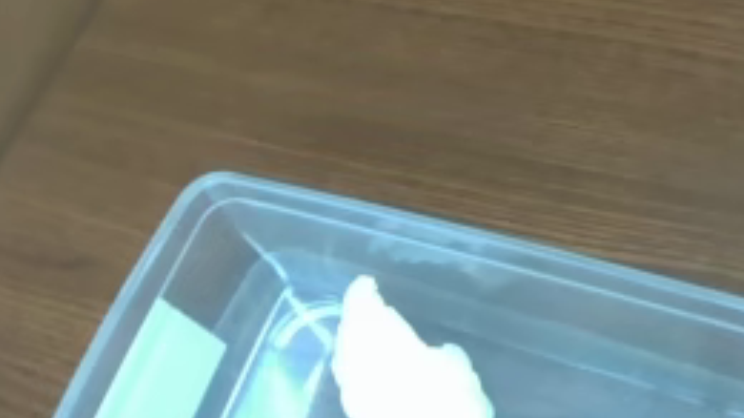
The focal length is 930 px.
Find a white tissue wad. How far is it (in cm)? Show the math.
Pixel: (413, 396)
Opposite edges: (344, 407), (492, 417)
Size in pixels = sqrt((492 - 344)^2 + (417 - 407)^2) = 148 px
Physical size: about 6.4 cm
Distance = focal length * physical size / size in pixels = 930 * 6.4 / 148 = 40.2 cm
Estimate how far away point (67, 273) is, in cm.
53.8
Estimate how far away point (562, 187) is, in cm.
48.7
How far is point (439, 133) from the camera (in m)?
0.522
